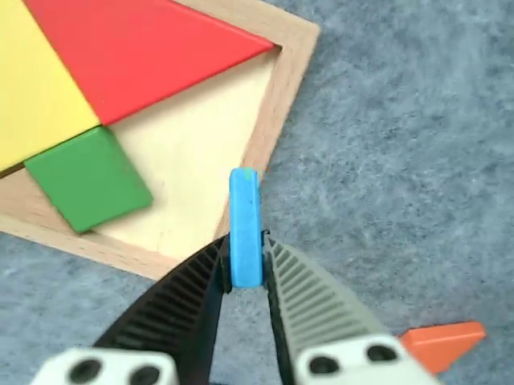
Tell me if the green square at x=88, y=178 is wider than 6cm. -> No
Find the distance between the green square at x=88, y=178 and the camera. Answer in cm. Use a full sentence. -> Looking through the camera, the green square at x=88, y=178 is about 14.2cm away.
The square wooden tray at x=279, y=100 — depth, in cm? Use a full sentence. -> Relative to the camera, the square wooden tray at x=279, y=100 sits at a depth of 13.0cm.
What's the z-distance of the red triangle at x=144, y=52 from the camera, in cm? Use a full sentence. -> Seen from the camera, the red triangle at x=144, y=52 lies at a depth of 12.4cm.
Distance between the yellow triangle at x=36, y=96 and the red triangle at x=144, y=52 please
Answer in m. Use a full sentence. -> The distance separating the yellow triangle at x=36, y=96 and the red triangle at x=144, y=52 is roughly 0.044m.
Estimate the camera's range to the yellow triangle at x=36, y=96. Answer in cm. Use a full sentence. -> The yellow triangle at x=36, y=96 sits 13.2cm from the camera.
